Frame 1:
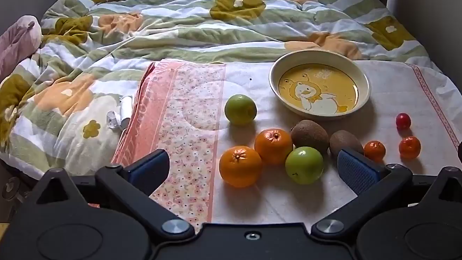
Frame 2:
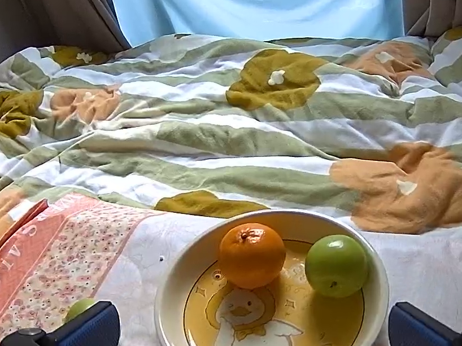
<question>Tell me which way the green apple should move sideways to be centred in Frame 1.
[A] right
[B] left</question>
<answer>[B] left</answer>
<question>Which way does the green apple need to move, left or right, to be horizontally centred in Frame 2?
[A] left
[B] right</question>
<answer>[A] left</answer>
